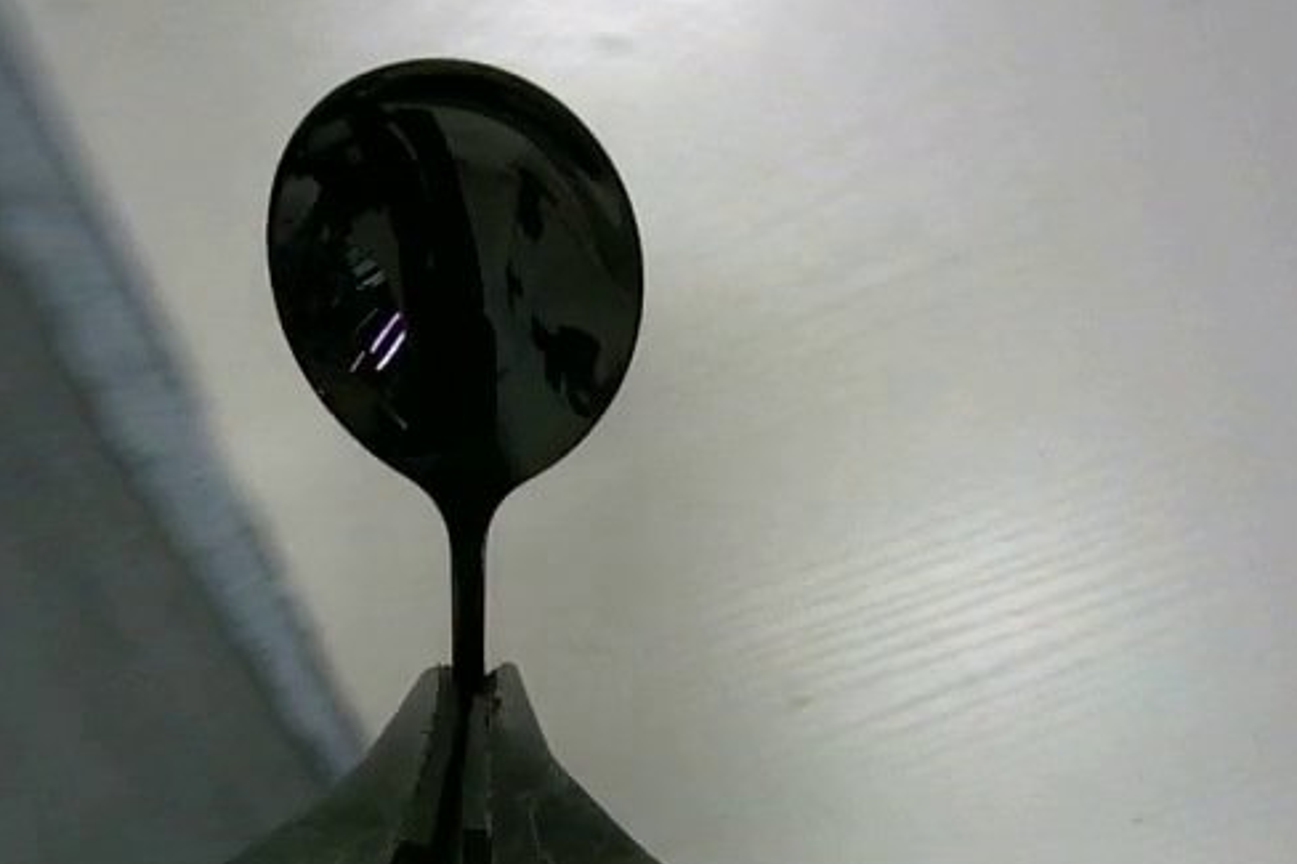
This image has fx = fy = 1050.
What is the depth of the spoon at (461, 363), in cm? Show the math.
Actual span ≈ 3.7 cm
Edges: (343, 422), (640, 274)
Span in the image = sqrt((640 - 343)^2 + (422 - 274)^2) = 332 px
Depth = focal length * actual span / span in the image = 1050 * 3.7 / 332 = 11.7 cm
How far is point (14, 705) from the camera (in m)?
0.296
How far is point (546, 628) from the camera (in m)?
0.279
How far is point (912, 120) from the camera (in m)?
0.233
